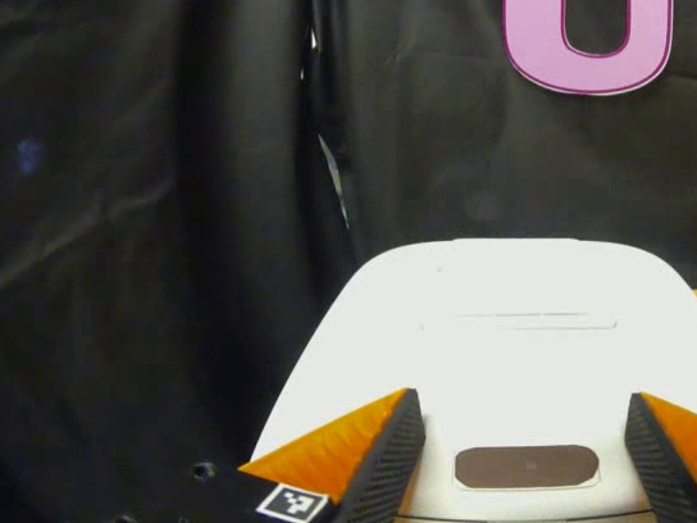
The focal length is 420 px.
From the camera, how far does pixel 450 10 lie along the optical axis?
1.293ft

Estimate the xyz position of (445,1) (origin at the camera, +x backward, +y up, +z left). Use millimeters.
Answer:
(-391, 348, -81)

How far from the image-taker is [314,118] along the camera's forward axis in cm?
52.0

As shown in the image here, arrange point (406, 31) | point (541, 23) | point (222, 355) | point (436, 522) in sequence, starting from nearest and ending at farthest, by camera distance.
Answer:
point (436, 522)
point (541, 23)
point (406, 31)
point (222, 355)

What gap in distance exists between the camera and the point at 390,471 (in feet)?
0.382

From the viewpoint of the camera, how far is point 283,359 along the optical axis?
61.8 centimetres

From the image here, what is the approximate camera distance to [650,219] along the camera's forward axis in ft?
1.202

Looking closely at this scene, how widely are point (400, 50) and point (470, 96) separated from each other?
0.373 ft

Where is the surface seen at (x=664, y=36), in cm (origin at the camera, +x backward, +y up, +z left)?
(-26.6, 27.1, -29.6)

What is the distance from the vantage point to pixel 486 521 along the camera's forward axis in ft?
0.363

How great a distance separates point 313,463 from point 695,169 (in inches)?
18.30

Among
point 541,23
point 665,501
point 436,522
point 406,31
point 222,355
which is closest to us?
point 665,501

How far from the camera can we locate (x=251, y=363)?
58.0 cm

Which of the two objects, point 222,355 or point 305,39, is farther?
point 222,355

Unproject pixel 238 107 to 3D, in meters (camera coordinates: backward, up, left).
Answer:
(-0.473, 0.204, 0.154)

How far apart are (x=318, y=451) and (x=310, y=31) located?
1.705 ft

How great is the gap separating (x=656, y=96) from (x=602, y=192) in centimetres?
14.2

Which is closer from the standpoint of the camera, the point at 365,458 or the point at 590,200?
the point at 365,458

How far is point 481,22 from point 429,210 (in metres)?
0.272

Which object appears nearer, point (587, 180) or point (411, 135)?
point (587, 180)

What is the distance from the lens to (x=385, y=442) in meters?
0.119

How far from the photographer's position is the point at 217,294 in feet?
1.717

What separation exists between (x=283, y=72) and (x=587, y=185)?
41.3 centimetres
